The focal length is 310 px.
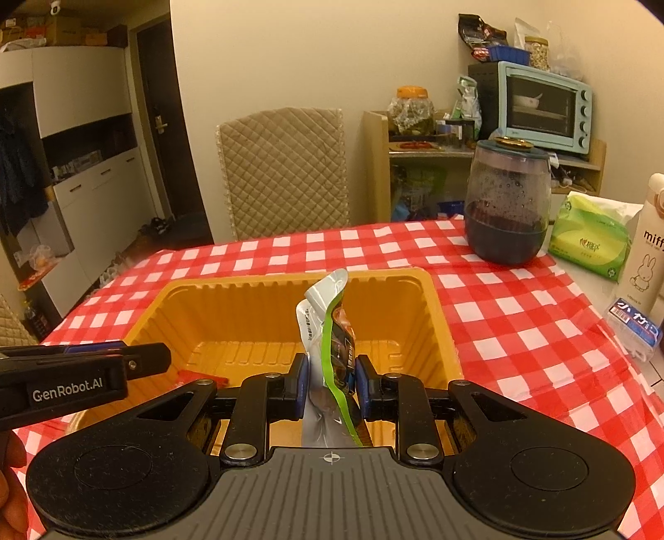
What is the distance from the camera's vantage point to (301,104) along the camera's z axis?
106.5 centimetres

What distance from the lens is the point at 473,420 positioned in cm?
6.7

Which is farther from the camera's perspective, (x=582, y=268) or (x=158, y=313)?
(x=582, y=268)

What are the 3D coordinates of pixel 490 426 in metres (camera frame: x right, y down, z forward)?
(0.038, 0.033, 0.062)

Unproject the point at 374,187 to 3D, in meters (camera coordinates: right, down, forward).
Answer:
(0.157, -0.363, 1.094)

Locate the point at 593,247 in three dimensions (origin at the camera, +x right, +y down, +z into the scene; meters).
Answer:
(0.398, -0.060, 0.344)

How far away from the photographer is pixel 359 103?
1.063 meters

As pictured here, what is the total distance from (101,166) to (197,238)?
3.598ft

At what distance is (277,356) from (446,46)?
131.6cm

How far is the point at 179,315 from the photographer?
0.302 meters

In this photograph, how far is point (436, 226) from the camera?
1.634 feet

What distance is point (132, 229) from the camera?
235.6 cm

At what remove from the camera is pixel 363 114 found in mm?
1080

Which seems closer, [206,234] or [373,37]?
[373,37]

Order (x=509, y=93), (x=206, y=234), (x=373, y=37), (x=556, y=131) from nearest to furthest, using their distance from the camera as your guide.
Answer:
(x=509, y=93) < (x=556, y=131) < (x=373, y=37) < (x=206, y=234)

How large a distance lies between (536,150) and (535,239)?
4.84 inches

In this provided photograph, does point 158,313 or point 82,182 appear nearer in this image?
point 158,313

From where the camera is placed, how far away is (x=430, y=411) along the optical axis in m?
0.073

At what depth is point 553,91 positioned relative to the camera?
2.411 feet

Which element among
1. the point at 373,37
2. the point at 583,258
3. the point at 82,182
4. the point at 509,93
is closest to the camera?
the point at 583,258

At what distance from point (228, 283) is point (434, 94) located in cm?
118.4

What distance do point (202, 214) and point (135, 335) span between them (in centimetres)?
300.1

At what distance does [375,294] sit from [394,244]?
0.642 ft
